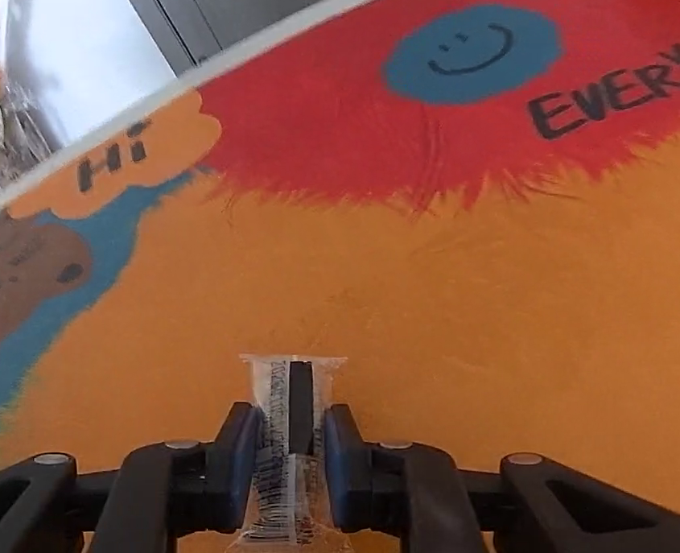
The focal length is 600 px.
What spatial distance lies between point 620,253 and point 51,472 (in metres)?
0.177

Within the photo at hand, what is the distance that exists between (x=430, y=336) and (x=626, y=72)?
0.510ft

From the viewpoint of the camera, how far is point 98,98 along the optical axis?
5.501ft

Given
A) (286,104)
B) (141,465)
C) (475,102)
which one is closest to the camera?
(141,465)

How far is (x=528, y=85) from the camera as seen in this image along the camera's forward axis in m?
0.253

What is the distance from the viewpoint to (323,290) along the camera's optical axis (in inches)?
8.66

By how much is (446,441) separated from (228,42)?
176.1cm

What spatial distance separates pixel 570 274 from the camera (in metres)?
0.187

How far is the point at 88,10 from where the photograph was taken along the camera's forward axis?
58.53 inches

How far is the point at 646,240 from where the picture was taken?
0.185 m

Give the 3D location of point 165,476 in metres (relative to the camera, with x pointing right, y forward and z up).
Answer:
(-0.026, 0.083, -0.030)

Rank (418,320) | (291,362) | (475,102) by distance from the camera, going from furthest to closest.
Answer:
1. (475,102)
2. (418,320)
3. (291,362)

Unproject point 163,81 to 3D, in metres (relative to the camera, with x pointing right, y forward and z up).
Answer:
(-0.534, 1.723, 0.601)

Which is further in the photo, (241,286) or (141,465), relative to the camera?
(241,286)

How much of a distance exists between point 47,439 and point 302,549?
0.152 metres

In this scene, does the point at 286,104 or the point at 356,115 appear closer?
the point at 356,115

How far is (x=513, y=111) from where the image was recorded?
0.245 metres

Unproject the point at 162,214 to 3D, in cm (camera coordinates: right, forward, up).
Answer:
(-8.7, 28.6, 3.1)

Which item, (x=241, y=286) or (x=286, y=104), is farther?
(x=286, y=104)

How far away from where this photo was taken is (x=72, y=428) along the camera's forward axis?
219 millimetres

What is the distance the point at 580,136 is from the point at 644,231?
0.180ft

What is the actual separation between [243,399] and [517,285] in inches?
3.94

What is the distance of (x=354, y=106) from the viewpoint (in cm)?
28.6
